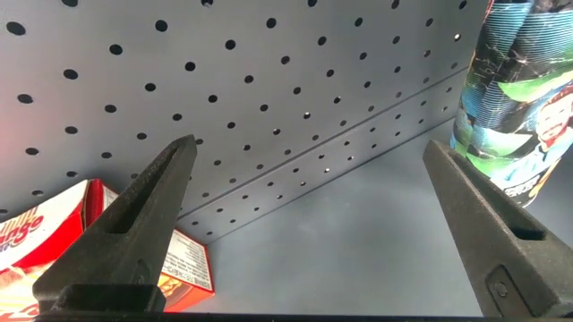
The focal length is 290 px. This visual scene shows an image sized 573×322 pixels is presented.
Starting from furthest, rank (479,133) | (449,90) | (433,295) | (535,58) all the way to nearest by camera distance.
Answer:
(449,90) > (433,295) > (479,133) > (535,58)

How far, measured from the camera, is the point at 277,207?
285 mm

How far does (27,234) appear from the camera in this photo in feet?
0.529

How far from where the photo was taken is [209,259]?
0.277m

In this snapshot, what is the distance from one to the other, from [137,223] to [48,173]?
0.134m

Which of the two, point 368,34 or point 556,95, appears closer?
point 556,95

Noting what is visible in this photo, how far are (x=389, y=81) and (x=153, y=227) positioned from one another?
0.197 m

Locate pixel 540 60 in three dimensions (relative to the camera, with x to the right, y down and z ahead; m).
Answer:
(0.109, -0.045, 0.126)

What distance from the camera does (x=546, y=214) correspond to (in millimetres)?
219

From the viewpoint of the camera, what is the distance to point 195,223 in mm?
256

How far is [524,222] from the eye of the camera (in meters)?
0.084

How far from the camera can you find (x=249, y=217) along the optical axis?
0.280 m

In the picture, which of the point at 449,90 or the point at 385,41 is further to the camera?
the point at 449,90

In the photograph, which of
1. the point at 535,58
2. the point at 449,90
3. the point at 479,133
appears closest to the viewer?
the point at 535,58

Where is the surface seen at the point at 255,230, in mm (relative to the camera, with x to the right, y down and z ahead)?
(-30, 63, 281)

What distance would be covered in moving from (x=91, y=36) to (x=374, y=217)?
23.2 centimetres

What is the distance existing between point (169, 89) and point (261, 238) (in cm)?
16.2

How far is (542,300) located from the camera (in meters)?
0.069

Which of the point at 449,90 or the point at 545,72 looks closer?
the point at 545,72

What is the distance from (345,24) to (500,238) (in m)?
0.143

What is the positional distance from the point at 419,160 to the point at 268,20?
0.193m

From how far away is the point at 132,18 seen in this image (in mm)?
133

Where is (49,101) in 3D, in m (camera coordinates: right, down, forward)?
(-0.118, -0.031, 0.144)
